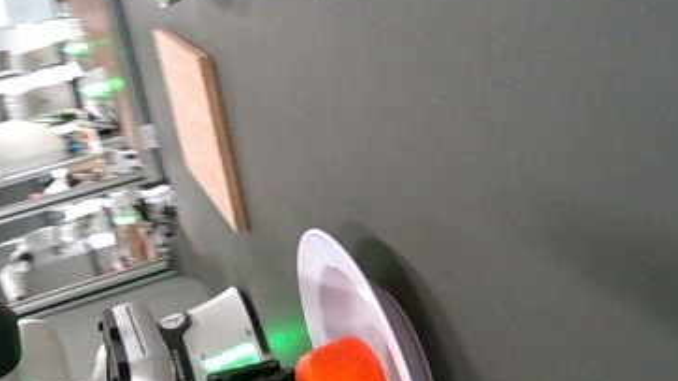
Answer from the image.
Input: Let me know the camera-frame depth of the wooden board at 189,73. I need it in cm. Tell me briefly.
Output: Roughly 95.4 cm.
